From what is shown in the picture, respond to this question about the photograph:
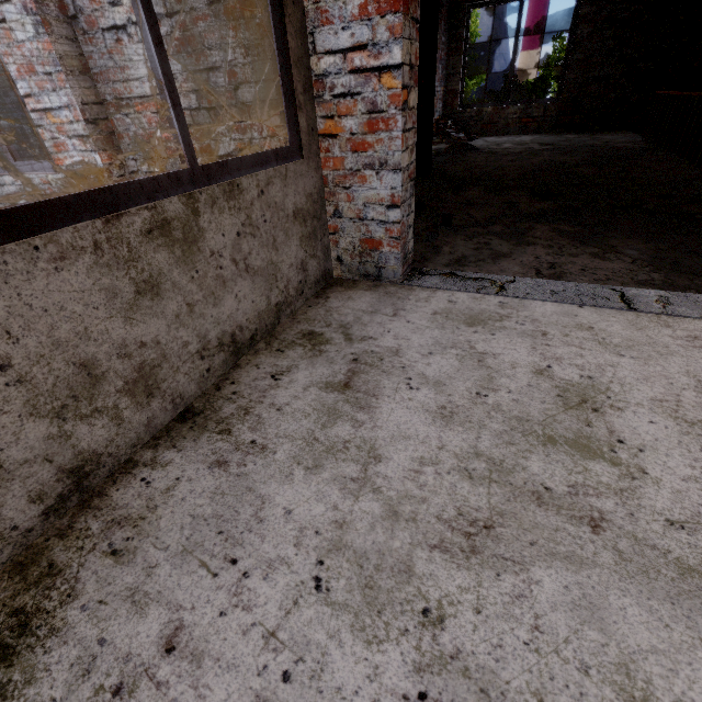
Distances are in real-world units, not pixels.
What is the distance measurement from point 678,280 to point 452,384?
1773 millimetres

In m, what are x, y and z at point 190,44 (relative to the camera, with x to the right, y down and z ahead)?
(-0.97, -1.84, 2.11)

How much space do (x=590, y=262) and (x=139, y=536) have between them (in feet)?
9.68

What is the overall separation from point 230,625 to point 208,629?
54mm

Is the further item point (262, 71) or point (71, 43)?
point (71, 43)

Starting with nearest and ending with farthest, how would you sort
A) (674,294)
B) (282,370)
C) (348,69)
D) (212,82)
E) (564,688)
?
(564,688)
(282,370)
(348,69)
(674,294)
(212,82)

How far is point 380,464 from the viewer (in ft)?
4.03

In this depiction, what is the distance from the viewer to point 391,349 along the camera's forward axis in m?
1.79

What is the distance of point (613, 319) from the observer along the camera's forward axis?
6.13 ft

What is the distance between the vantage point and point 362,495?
1.14m

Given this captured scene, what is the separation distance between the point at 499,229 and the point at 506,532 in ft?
9.40

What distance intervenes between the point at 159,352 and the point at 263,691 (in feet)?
3.64

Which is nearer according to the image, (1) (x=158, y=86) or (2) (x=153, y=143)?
(1) (x=158, y=86)

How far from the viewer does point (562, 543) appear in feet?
3.19

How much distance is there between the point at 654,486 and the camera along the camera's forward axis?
1.09m

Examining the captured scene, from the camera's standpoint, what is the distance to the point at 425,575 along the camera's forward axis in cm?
93

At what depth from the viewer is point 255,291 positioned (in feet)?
6.00

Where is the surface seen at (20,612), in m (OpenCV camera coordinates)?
(-0.88, 0.69, 0.93)

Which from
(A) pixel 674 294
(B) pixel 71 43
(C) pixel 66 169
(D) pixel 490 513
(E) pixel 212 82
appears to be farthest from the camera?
(C) pixel 66 169

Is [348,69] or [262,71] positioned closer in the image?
[348,69]

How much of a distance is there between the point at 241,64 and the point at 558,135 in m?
9.95

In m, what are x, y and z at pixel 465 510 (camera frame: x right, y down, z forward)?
(0.35, 0.49, 1.07)

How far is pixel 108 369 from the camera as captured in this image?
1.20 m
